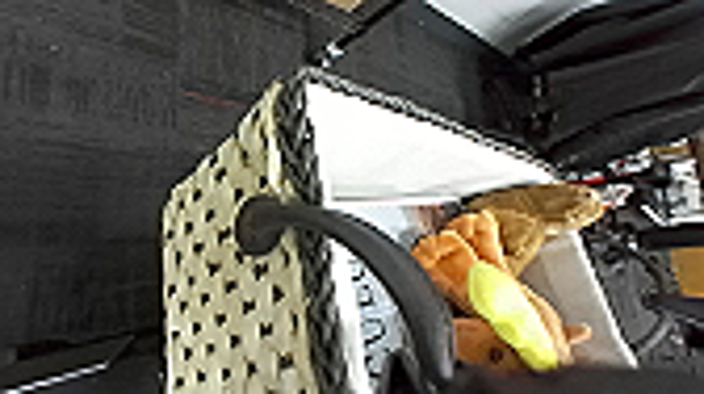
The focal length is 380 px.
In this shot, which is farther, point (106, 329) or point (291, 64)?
point (291, 64)

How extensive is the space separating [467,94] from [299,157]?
189.5 centimetres

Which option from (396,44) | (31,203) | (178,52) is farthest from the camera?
(396,44)

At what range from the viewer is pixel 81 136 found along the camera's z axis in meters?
0.75

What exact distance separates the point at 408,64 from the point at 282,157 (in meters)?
1.55

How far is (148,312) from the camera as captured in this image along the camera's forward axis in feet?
2.53

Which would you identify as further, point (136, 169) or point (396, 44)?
point (396, 44)

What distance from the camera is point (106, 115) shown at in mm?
787

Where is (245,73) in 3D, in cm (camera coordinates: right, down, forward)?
(-28.3, -37.3, 104.1)

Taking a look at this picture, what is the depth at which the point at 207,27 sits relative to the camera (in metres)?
0.99

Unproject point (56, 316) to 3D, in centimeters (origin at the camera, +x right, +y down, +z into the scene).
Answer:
(-52.1, 19.6, 66.9)

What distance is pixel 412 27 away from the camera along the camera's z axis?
1652 millimetres

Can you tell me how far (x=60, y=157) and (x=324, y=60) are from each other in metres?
0.79

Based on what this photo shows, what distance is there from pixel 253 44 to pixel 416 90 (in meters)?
0.76

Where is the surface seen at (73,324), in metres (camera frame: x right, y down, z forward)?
(-0.501, 0.215, 0.683)

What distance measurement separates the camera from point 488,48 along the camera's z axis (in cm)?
192.5

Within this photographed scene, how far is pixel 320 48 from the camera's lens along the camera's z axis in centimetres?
123.9

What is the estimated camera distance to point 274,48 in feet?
3.69

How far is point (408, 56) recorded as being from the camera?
158.8 cm

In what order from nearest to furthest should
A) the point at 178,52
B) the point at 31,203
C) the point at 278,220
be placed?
1. the point at 278,220
2. the point at 31,203
3. the point at 178,52

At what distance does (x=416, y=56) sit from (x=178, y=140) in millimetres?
1139

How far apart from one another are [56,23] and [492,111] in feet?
6.17

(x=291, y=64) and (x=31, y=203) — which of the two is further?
(x=291, y=64)
